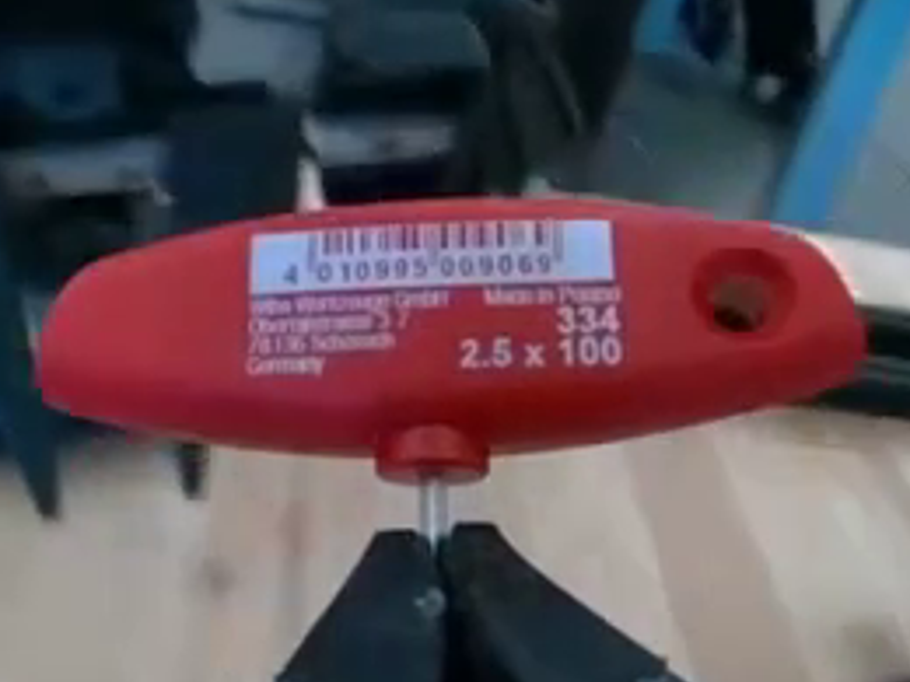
Looking through the camera, the red tool handle @ (428, 334) is about 10.2 cm away.
The physical width of the red tool handle @ (428, 334) comes out to 2.5 cm.
The length of the red tool handle @ (428, 334) is about 7.6 cm.
